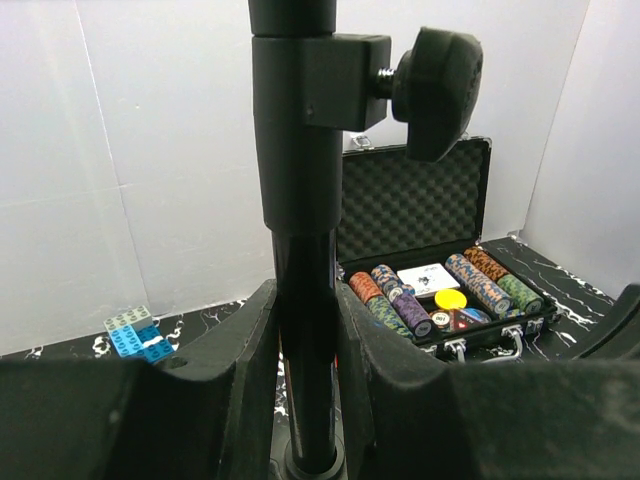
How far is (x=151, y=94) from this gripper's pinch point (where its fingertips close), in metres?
0.472

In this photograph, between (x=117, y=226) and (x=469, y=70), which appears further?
(x=117, y=226)

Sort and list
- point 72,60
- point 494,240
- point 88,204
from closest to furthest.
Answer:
point 72,60 → point 88,204 → point 494,240

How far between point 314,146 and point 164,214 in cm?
54.8

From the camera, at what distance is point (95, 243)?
0.575m

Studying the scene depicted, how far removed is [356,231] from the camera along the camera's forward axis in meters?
0.696

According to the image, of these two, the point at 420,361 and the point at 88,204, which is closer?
the point at 420,361

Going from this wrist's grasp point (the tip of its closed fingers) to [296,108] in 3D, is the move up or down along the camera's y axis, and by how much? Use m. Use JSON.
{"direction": "up", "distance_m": 0.048}

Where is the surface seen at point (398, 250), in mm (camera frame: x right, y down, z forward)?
(161, 14, 736)

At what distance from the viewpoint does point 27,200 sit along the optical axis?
1.701ft

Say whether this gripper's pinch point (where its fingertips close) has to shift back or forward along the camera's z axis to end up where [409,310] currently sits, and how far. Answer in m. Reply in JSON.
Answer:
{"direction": "forward", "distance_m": 0.445}

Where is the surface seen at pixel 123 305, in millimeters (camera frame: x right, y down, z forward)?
(-307, 101, 633)

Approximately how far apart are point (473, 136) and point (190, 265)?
535mm

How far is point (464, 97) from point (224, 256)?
0.608m

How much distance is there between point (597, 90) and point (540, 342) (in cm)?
44.2

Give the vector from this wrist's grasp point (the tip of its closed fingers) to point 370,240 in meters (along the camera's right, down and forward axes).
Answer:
(0.107, -0.023, 0.562)

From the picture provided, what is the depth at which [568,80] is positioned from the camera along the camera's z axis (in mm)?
706

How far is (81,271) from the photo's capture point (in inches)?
23.07

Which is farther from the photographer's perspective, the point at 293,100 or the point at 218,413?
the point at 293,100

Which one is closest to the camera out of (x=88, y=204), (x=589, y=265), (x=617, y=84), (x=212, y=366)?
(x=212, y=366)

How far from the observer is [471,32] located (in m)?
0.617

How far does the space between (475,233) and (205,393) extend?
31.19 inches

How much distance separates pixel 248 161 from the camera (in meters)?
0.598

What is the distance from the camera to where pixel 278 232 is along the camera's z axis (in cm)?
10.5

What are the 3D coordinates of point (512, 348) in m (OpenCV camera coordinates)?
(0.294, 0.155, 0.571)

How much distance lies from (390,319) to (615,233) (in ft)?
1.462

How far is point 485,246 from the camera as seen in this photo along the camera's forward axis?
83.1 centimetres
